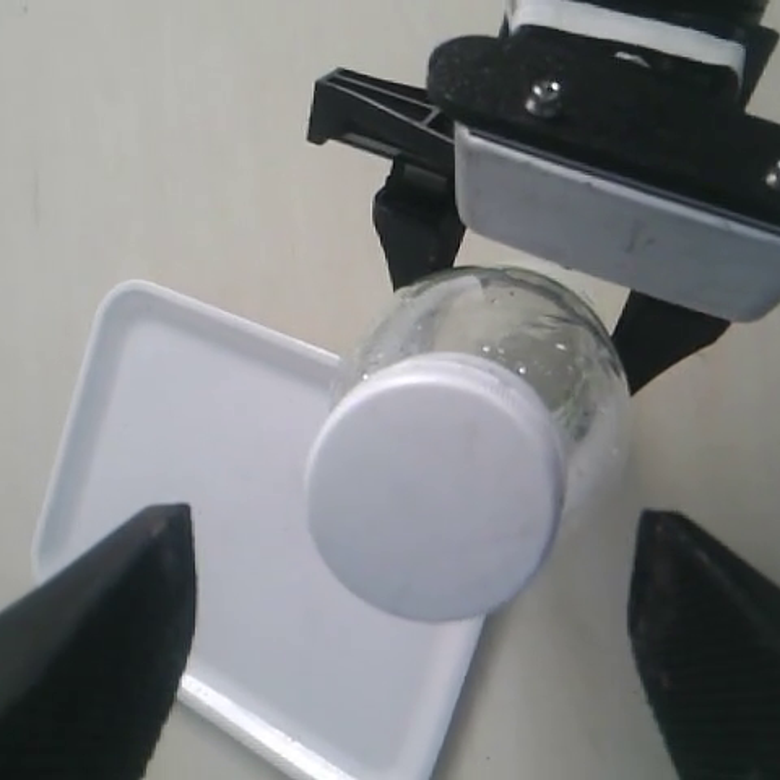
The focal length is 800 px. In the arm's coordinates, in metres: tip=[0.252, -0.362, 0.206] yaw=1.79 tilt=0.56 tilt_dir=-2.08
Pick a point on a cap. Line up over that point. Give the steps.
Cap: pixel (436, 485)
Spot straight below the gripper: (429, 563)
Gap right in the picture ~ 0.002 m
Gap up in the picture ~ 0.012 m
Picture right, in the arm's axes = (cos(yaw), sin(yaw)) = (cos(1.79), sin(1.79)) = (-0.217, 0.976)
Picture up, in the arm's axes = (-sin(yaw), cos(yaw)) = (-0.976, -0.217)
Move = gap right * picture right + gap up * picture up = 0.002 * (-0.217, 0.976) + 0.012 * (-0.976, -0.217) = (-0.012, -0.001) m
Target = tip + move = (0.252, -0.362) + (-0.012, -0.001) = (0.240, -0.363) m
Distance to move = sqrt((-0.012)**2 + (-0.001)**2) = 0.012 m
Lined up before the move (within 0.02 m)? 0.012 < 0.02, so yes
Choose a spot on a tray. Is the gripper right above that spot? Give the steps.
Tray: pixel (174, 457)
Spot straight below the gripper: (429, 563)
Gap right in the picture ~ -0.244 m
Gap up in the picture ~ -0.023 m (as if seen from straight overhead; perspective puts the point's pixel above the landing spot)
Picture right, in the arm's axes = (cos(yaw), sin(yaw)) = (cos(1.79), sin(1.79)) = (-0.217, 0.976)
Picture up, in the arm's axes = (-sin(yaw), cos(yaw)) = (-0.976, -0.217)
Move = gap right * picture right + gap up * picture up = -0.244 * (-0.217, 0.976) + (-0.023) * (-0.976, -0.217) = (0.075, -0.233) m
Target = tip + move = (0.252, -0.362) + (0.075, -0.233) = (0.327, -0.595) m
Distance to move = sqrt(0.075**2 + (-0.233)**2) = 0.245 m
Lined up (within 0.02 m)? 0.245 >= 0.02, so no
